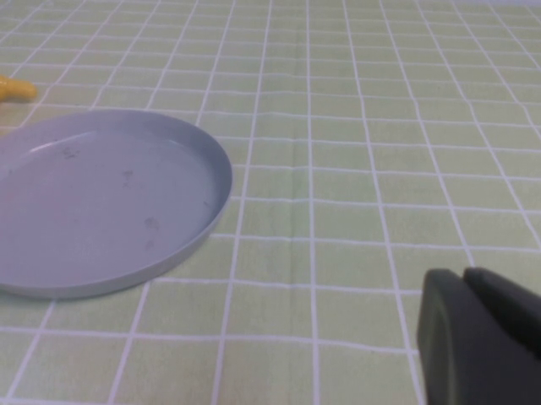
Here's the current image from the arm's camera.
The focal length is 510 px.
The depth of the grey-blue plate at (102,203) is 35.9 cm.
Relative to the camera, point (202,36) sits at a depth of 60.8 cm.
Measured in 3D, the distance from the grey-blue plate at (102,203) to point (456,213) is 25.3 cm.
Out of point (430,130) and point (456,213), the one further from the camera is point (430,130).
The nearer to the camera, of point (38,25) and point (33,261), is point (33,261).
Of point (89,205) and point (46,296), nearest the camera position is point (46,296).
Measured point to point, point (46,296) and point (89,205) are 8.9 cm apart.
